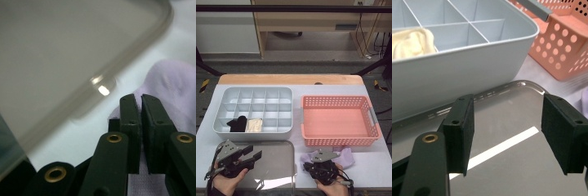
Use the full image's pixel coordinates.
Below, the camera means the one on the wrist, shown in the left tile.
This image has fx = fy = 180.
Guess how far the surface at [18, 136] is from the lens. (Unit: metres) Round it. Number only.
0.14
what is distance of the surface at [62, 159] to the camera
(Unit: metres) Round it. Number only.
0.12
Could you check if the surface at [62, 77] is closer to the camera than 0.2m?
yes
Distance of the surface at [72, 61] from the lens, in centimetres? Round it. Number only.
16
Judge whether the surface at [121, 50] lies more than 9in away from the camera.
no
